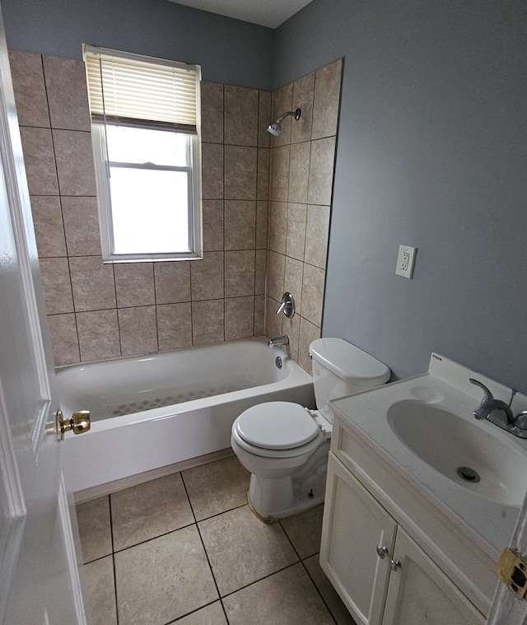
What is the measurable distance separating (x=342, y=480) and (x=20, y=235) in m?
1.13

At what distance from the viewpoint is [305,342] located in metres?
2.30

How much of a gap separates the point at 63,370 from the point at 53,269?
2.07ft

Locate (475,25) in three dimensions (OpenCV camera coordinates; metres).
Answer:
(0.66, -0.89, 1.12)

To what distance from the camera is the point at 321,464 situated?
70.9 inches

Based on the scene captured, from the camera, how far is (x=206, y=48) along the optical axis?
2158mm

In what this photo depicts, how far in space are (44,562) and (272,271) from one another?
2218 mm

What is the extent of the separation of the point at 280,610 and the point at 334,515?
459 mm

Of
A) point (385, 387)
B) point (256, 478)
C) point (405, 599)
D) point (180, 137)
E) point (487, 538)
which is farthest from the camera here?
point (180, 137)

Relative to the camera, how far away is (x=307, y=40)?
1978 mm

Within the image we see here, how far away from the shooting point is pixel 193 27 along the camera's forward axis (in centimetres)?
210

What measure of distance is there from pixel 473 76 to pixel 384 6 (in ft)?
1.99

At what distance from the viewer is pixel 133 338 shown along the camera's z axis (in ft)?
8.05

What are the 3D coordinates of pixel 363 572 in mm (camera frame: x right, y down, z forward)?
(319, 829, 1151)

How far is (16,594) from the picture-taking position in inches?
17.2

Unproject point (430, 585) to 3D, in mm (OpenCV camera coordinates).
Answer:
(414, 680, 898)

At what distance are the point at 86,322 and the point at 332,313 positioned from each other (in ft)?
5.03

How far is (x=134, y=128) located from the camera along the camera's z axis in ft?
7.17

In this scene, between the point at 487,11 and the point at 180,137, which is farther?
the point at 180,137

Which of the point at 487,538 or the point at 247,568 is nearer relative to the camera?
the point at 487,538

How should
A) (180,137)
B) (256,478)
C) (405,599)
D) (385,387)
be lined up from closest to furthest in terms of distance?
(405,599), (385,387), (256,478), (180,137)

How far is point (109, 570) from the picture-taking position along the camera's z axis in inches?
58.9

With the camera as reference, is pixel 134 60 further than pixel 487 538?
Yes
